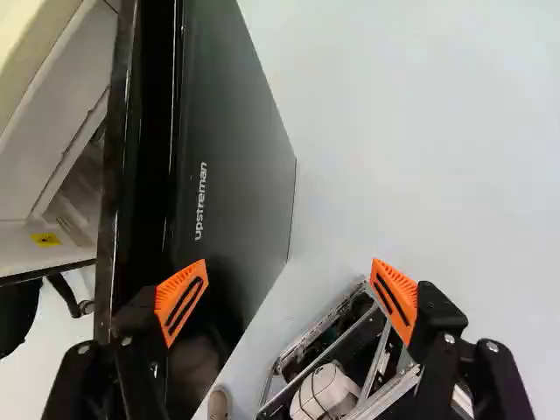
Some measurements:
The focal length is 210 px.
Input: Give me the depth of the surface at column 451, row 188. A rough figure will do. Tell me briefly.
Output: Roughly 86 cm from the viewpoint.
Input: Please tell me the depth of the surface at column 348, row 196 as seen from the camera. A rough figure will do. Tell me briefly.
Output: About 91 cm from the camera.
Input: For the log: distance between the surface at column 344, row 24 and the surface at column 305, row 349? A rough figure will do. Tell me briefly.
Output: Close to 139 cm.
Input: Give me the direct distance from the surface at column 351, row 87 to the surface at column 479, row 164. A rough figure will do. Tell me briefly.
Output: Approximately 62 cm.
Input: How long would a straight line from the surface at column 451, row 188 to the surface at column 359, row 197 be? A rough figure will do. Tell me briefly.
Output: ~38 cm
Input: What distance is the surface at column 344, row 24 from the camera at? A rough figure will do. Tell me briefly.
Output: I'd estimate 91 cm.
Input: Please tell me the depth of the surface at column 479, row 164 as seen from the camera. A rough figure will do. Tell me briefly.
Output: The camera is 85 cm from the surface at column 479, row 164.
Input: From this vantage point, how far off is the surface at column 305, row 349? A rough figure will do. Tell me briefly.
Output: 84 cm or so.
